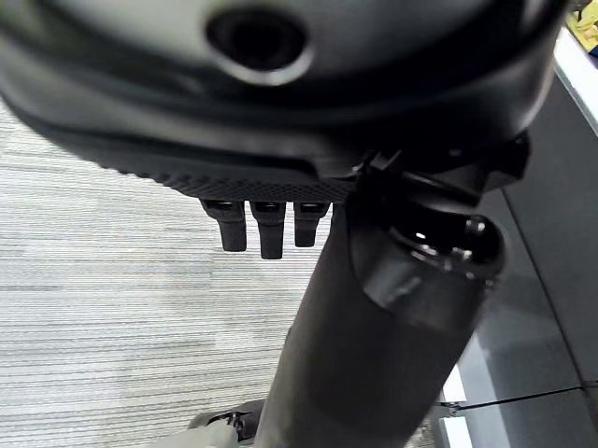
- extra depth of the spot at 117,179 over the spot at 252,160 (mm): 613
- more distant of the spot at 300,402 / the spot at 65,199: spot at 65,199
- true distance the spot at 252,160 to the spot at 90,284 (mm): 695
